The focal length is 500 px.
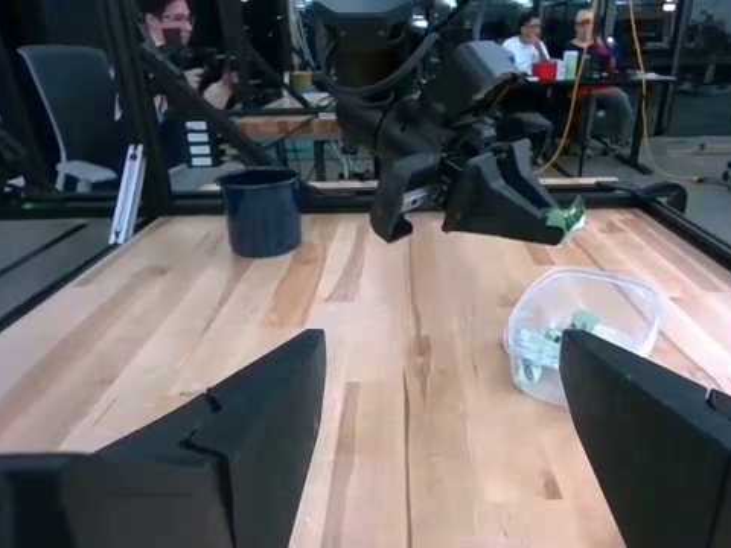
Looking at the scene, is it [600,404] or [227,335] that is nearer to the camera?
[600,404]

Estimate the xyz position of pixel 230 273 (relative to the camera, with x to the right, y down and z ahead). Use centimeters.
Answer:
(-14.9, -0.1, 57.2)

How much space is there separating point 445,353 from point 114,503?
0.38 metres

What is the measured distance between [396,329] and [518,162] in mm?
184

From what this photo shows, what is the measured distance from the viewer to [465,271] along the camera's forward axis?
1.792 feet

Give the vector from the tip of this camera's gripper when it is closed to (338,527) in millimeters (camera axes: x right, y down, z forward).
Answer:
(-34, 117, 159)

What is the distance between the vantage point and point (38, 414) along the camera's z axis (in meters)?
0.37

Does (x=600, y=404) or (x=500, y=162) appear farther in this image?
(x=500, y=162)

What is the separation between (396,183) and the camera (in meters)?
0.29

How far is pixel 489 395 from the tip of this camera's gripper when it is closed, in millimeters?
265

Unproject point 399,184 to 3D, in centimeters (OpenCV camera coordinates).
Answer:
(2.0, -5.1, 28.5)

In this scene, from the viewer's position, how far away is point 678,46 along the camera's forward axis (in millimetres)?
3451

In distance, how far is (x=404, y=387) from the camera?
0.37m

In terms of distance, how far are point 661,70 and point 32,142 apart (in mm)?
4069

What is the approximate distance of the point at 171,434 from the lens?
0.06 m

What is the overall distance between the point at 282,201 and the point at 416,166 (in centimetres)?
33.3

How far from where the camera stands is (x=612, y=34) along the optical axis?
3418 mm

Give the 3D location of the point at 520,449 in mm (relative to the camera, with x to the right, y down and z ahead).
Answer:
(98, 111, 304)

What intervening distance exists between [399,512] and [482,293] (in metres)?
0.27

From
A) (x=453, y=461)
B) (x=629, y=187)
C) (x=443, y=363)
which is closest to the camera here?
(x=453, y=461)

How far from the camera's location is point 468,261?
57.2 centimetres

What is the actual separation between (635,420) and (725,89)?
4762mm

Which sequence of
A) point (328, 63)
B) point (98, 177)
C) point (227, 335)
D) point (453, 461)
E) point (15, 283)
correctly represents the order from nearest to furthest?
1. point (453, 461)
2. point (328, 63)
3. point (227, 335)
4. point (98, 177)
5. point (15, 283)

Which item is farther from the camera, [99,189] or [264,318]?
[99,189]

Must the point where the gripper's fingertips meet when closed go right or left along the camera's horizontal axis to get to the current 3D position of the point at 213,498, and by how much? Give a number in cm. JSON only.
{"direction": "left", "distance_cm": 3.7}

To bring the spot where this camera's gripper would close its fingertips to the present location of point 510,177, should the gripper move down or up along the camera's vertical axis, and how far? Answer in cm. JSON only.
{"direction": "up", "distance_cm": 8.6}

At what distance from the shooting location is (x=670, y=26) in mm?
3391
